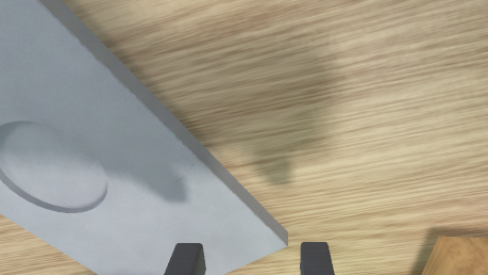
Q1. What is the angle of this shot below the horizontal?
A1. 58°

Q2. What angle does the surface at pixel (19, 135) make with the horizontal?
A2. 0°

